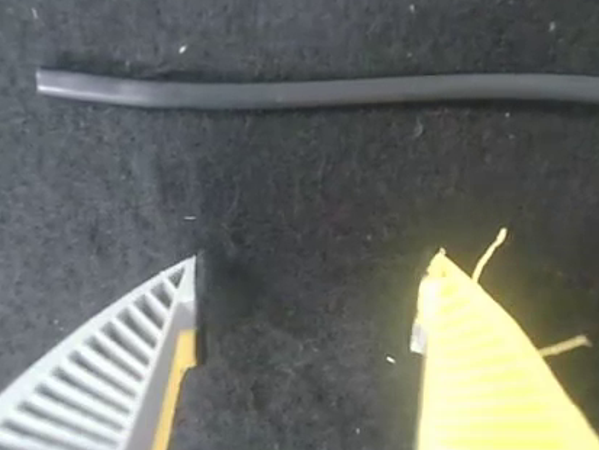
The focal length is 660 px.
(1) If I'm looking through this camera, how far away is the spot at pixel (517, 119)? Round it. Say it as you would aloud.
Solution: Thirteen centimetres.
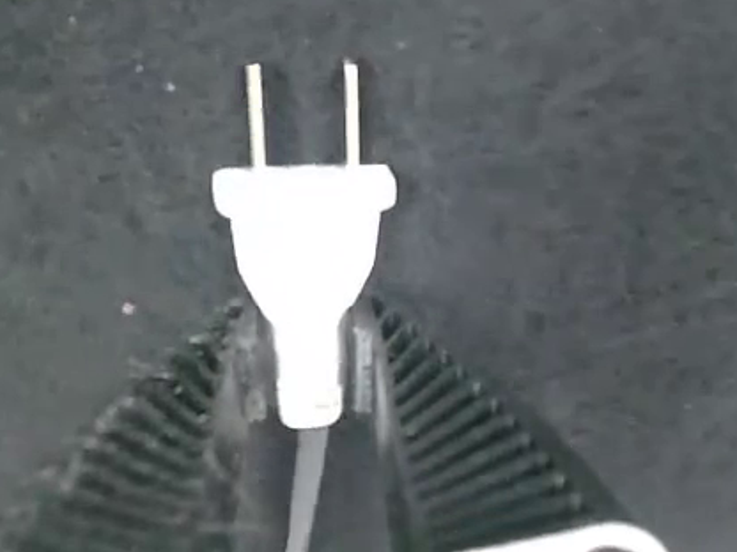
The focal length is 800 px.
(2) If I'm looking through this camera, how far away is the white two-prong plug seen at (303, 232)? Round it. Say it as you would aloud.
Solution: Eleven centimetres.
